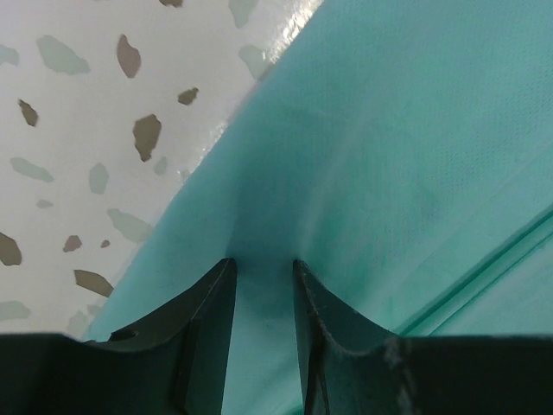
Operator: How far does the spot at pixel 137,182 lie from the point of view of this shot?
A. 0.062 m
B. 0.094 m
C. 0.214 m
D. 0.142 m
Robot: D.
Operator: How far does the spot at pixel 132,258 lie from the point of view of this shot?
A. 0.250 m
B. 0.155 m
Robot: B.
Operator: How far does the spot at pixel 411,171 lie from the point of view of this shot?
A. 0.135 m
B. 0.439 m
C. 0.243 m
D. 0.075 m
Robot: A.
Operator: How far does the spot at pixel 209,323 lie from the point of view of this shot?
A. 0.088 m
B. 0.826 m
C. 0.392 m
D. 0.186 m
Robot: A.
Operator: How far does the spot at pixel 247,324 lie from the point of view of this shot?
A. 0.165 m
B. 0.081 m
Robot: A.
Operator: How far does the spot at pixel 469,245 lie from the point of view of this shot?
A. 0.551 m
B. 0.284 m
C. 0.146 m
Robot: C.
